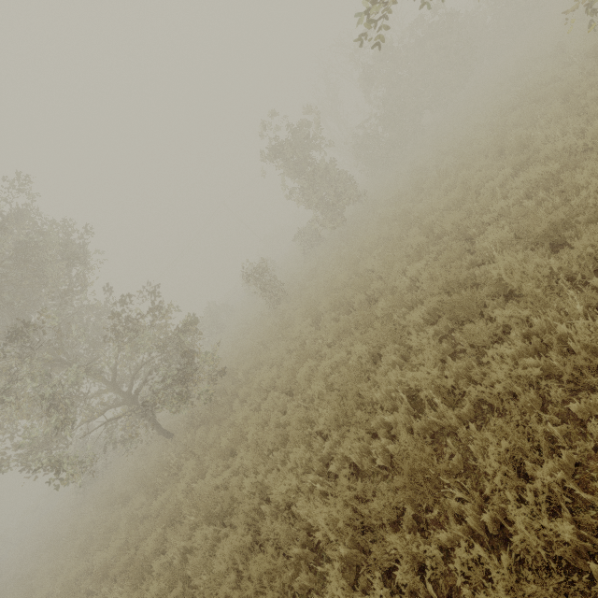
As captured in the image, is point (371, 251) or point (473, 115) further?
point (473, 115)

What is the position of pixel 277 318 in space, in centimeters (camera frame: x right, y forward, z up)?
(-107, 1519, -97)

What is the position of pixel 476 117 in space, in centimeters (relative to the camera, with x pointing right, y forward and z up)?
(808, 1365, 830)

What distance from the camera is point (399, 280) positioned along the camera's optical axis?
25.3ft

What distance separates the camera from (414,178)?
44.4ft

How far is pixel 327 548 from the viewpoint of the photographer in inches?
152

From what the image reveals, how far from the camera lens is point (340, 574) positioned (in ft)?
11.5

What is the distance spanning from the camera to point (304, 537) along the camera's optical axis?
439 centimetres

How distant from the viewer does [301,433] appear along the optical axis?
5.96m

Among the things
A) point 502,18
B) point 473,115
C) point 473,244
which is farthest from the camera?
point 502,18

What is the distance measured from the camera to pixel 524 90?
34.2 ft

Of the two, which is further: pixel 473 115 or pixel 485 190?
pixel 473 115

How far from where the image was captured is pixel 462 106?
58.9ft

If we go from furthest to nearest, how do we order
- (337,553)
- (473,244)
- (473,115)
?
(473,115)
(473,244)
(337,553)

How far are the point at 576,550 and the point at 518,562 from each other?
561mm

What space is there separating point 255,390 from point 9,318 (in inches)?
388

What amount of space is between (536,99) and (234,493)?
14333mm

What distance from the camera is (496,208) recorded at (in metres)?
6.54

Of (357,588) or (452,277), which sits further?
(452,277)

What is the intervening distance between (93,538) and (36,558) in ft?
32.2

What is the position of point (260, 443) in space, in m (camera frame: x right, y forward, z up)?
(-0.91, 7.01, -3.38)
